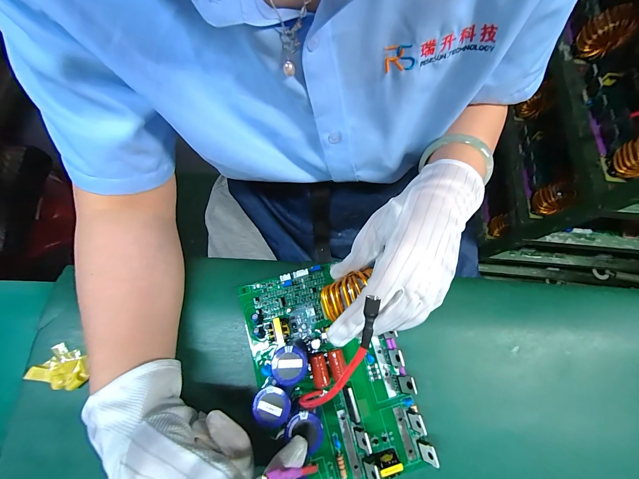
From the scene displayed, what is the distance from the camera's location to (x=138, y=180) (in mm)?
269

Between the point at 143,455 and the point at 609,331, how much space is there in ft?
1.42

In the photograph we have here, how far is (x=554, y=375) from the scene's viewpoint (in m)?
0.29

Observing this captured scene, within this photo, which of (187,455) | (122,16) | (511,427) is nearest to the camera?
(187,455)

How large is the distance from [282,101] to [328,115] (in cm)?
4.3

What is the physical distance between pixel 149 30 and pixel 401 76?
0.19 metres

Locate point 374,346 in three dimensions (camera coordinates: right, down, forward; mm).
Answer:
(54, 106, 280)

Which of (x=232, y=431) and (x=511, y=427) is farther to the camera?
(x=511, y=427)

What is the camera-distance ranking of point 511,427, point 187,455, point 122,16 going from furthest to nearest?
1. point 511,427
2. point 122,16
3. point 187,455

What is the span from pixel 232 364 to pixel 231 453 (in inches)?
3.72

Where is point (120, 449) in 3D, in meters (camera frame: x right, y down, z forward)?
(-0.119, 0.125, 0.169)

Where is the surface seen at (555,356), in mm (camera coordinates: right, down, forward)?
(241, 120, 290)

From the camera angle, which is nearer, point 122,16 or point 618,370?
point 122,16

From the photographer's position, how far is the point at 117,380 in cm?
20.4

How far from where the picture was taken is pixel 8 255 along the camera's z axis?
0.55 metres

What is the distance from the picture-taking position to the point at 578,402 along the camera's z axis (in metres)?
0.28

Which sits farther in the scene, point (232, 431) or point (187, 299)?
point (187, 299)

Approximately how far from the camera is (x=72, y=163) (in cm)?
24.9

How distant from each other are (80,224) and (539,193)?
0.61 m

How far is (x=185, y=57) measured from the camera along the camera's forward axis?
8.77 inches

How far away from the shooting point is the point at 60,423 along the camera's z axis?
0.837 ft

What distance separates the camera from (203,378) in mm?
271

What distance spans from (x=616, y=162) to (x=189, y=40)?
18.99 inches
